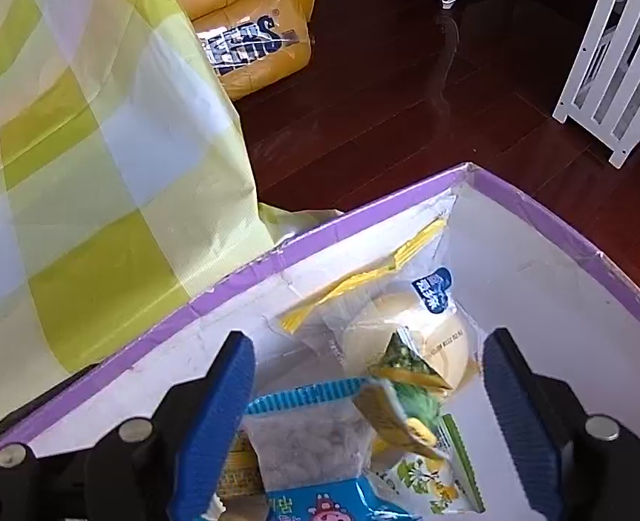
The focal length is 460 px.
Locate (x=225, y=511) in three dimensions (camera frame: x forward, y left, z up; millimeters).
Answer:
(211, 52, -131)

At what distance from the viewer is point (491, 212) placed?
0.21m

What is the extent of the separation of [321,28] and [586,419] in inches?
53.56

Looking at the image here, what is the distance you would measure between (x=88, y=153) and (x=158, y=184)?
0.05 m

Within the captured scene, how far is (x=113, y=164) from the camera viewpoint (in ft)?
0.59

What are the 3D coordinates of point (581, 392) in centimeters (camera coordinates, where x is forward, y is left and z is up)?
(22.5, -14.8, -7.9)

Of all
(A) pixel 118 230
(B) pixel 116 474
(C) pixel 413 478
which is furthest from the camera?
(C) pixel 413 478

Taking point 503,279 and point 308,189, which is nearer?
point 503,279

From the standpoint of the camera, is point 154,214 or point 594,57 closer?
point 154,214

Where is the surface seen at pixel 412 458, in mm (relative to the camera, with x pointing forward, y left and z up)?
(218, -45, -103)

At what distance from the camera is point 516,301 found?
0.23 metres

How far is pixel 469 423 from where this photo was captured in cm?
25.4

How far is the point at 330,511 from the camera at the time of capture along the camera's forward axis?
0.613 ft

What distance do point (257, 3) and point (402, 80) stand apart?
43.2cm

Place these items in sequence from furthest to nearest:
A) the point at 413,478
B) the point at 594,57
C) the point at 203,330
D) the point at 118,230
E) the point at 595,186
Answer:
1. the point at 595,186
2. the point at 594,57
3. the point at 413,478
4. the point at 203,330
5. the point at 118,230

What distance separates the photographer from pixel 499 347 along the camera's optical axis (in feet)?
0.34

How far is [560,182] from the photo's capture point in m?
0.93

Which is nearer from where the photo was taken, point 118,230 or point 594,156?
point 118,230

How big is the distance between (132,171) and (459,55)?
1207 millimetres

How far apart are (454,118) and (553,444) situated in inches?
42.07

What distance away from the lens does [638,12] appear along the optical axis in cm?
63.8

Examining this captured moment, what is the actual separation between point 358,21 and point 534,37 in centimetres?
56.4

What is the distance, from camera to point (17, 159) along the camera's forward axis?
0.618 feet
